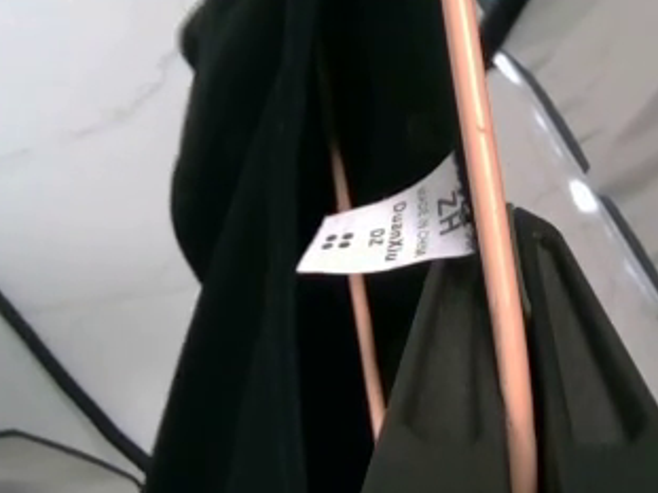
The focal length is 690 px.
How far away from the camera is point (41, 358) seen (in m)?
1.106

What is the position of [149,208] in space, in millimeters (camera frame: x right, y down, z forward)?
(-317, -69, 1305)

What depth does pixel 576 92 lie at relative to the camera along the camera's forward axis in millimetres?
1729

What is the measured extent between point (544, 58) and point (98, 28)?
1.115 metres

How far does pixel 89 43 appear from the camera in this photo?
147.4 centimetres

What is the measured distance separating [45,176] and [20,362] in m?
0.350

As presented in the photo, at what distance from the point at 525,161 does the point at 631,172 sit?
265 mm

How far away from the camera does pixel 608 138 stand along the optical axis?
63.86 inches

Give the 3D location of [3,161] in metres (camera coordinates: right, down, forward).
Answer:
(-0.551, -0.146, 1.275)

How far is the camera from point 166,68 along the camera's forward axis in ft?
4.917

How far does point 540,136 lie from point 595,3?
0.362 m

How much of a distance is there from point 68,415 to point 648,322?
1.204m

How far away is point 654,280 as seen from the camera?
5.142 feet

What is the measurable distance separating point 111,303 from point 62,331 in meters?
0.084

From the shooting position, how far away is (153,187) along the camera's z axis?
1.330 metres

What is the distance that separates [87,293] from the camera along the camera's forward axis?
1.183 metres

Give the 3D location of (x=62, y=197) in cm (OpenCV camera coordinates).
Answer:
(-45.2, -8.4, 126.8)

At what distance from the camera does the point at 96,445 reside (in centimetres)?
105.3
